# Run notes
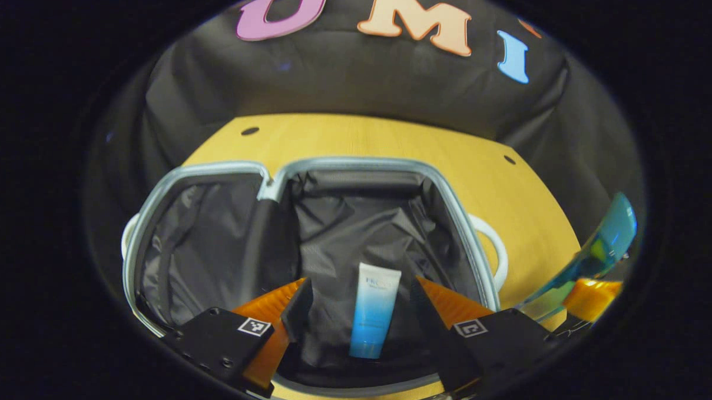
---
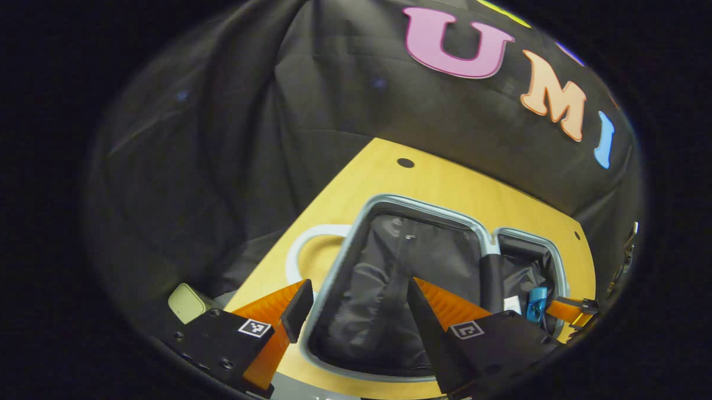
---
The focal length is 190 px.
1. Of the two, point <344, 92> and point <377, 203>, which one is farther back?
Point <344, 92>
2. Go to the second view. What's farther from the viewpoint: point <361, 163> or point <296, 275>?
Point <361, 163>
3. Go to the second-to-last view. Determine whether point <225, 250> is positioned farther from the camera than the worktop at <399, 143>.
No
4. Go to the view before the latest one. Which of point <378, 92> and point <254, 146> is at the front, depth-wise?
Point <254, 146>
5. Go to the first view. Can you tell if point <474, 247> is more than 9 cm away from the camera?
Yes
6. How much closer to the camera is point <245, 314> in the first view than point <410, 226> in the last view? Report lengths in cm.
23.7 cm
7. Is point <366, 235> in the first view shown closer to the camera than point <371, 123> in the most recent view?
Yes
